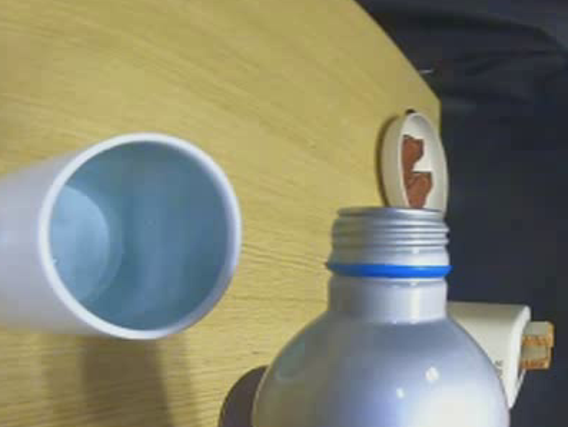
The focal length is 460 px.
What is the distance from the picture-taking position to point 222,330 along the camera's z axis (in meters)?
0.299

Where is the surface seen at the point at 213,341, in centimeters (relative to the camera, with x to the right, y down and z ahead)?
(-4.8, 9.3, 29.0)

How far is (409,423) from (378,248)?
4.4 cm

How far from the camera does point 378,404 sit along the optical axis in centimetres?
8.5

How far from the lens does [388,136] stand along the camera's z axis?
0.561 meters

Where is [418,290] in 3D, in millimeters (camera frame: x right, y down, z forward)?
(30, 19, 99)

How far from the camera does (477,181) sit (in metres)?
0.696

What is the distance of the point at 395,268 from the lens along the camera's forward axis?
0.323ft

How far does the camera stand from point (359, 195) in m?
0.499

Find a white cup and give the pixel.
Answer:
(108,237)

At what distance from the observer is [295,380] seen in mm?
98

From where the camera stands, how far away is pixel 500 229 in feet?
2.122

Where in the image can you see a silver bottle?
[379,409]

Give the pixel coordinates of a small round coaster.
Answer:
(414, 162)
